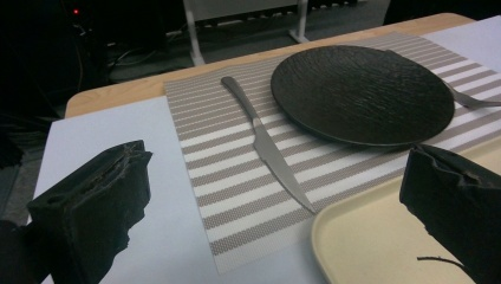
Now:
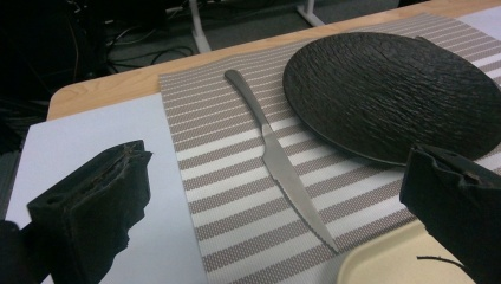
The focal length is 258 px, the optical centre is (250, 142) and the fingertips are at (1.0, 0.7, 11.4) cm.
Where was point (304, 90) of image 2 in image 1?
[289, 91]
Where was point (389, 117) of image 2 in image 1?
[360, 112]
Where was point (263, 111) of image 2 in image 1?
[255, 108]
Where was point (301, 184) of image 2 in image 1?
[286, 163]
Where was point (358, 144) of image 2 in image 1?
[333, 131]
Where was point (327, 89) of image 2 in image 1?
[308, 90]
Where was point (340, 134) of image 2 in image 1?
[320, 124]
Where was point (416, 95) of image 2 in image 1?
[383, 94]
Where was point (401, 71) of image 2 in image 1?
[371, 76]
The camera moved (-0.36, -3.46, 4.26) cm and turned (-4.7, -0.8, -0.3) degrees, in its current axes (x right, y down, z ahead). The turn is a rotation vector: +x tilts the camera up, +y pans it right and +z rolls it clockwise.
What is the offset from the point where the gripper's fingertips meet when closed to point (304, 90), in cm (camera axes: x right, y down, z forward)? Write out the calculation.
Match in image 1: (289, 91)
Lens distortion: small
Corrected for the turn = (289, 91) rotated by (4.7, 0.8, 0.3) degrees = (294, 69)
Parallax in y = 69 - 90 = -21 px
Pixels from centre = 69 - 142 = -73 px
Depth = (focal length * move down - pixels from centre * move ahead) / parallax = (258 * (-3.46) - (-73) * 4.26) / (-21) = (-892.68 - (-310.98)) / (-21) = -581.7 / (-21) = 27.7 cm
Right of the camera = (x - centre x) * depth / focal length = (304 - 250) * 27.7 / 258 = 5.8 cm
Down from the camera = (y - centre y) * depth / focal length = (90 - 142) * 27.7 / 258 = -5.6 cm
From the fingertips = (right, down, depth) - fingertips = (5.8, -5.6, 27.7) - (1.0, 0.7, 11.4) = (4.8, -6.3, 16.3) cm
Between the fingers? no
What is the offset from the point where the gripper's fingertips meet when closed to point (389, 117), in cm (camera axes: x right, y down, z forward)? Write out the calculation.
Match in image 1: (360, 112)
Lens distortion: small
Corrected for the turn = (360, 112) rotated by (4.7, 0.8, 0.3) degrees = (366, 91)
Parallax in y = 91 - 117 = -26 px
Pixels from centre = 91 - 142 = -51 px
Depth = (focal length * move down - pixels from centre * move ahead) / parallax = (258 * (-3.46) - (-51) * 4.26) / (-26) = (-892.68 - (-217.26)) / (-26) = -675.42 / (-26) = 26.0 cm
Right of the camera = (x - centre x) * depth / focal length = (389 - 250) * 26.0 / 258 = 14.0 cm
Down from the camera = (y - centre y) * depth / focal length = (117 - 142) * 26.0 / 258 = -2.5 cm
From the fingertips = (right, down, depth) - fingertips = (14.0, -2.5, 26.0) - (1.0, 0.7, 11.4) = (13.0, -3.2, 14.6) cm
Between the fingers? no
